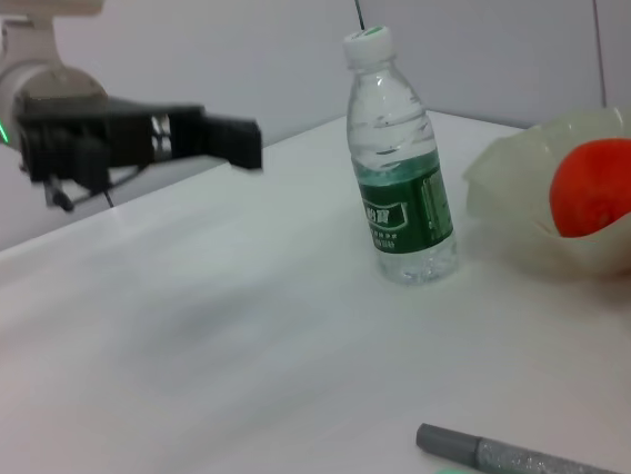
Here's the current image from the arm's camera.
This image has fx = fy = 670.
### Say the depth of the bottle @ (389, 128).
The depth is 44.1 centimetres.

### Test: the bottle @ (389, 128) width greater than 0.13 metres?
No

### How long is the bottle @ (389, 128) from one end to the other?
Best guess, 17.9 centimetres.

